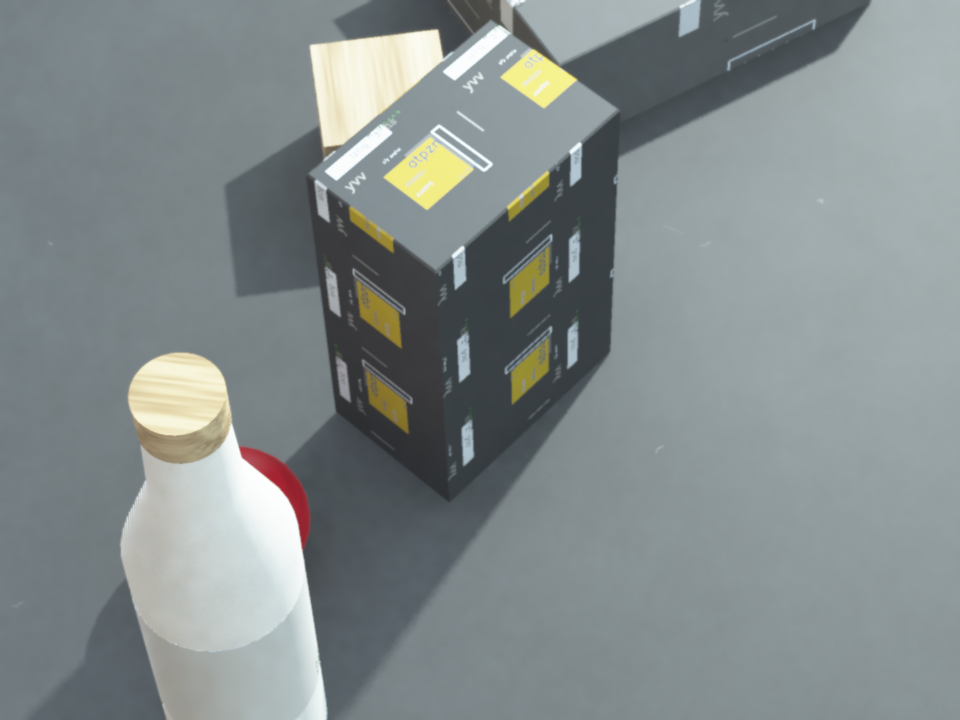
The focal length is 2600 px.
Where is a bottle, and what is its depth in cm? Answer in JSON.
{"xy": [215, 560], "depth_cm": 84.7}
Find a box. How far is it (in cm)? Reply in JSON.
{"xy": [468, 256], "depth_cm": 92.0}
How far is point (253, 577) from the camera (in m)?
0.858
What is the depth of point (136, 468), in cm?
105.5
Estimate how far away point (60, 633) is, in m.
1.015
